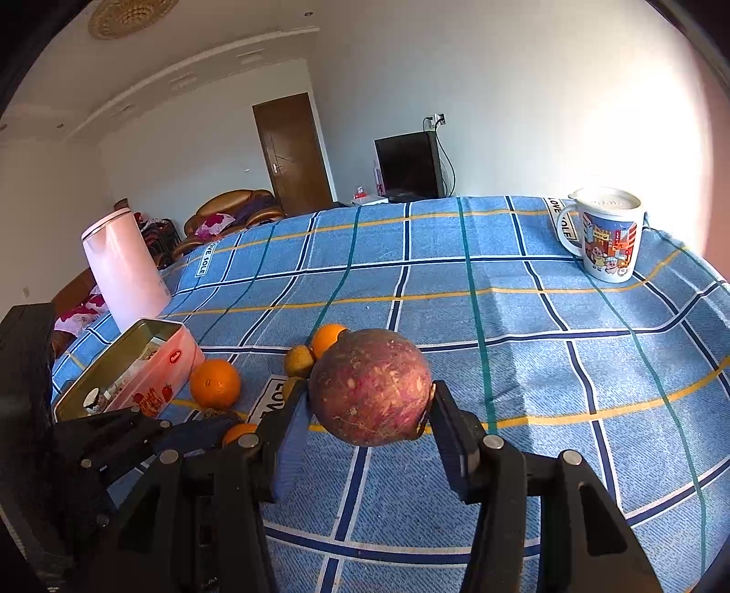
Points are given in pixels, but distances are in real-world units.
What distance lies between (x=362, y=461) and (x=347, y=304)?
0.598 ft

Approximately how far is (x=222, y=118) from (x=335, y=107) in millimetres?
1789

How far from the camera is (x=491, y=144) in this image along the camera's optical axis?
3.727ft

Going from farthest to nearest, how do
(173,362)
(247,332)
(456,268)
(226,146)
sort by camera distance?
(226,146) → (456,268) → (247,332) → (173,362)

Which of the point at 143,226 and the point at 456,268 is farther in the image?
the point at 143,226

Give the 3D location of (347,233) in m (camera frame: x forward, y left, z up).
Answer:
(0.405, 0.031, 0.120)

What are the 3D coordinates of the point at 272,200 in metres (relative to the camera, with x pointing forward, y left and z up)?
(3.313, 1.261, 1.487)

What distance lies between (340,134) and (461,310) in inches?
141.66

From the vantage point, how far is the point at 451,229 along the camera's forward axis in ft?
1.18

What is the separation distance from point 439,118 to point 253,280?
1584mm

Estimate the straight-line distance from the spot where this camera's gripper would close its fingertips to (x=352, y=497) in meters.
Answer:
0.07

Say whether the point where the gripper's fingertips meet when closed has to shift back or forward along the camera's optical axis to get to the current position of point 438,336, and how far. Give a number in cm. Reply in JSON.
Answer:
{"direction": "forward", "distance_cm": 10.5}

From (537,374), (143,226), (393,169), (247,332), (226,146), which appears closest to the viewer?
(537,374)

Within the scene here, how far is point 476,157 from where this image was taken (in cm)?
128.2

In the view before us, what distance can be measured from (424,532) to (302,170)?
15.204ft

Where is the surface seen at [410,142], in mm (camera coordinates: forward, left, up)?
(1475, -260, 1054)

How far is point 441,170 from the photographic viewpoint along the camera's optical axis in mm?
1549

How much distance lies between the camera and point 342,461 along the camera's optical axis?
0.509 feet

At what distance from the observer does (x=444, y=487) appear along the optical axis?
12.8cm

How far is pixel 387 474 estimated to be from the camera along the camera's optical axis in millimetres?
143

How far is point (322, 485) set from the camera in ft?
0.47

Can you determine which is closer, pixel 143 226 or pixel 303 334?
pixel 303 334

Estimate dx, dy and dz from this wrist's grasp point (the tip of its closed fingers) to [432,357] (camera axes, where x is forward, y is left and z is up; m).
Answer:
(0.082, -0.048, 0.003)

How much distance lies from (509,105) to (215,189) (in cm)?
397.4

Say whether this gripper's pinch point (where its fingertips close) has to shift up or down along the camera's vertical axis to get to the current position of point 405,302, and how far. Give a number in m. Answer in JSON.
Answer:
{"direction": "up", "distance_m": 0.049}

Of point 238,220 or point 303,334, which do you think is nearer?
point 303,334

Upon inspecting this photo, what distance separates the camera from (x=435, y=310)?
10.41 inches
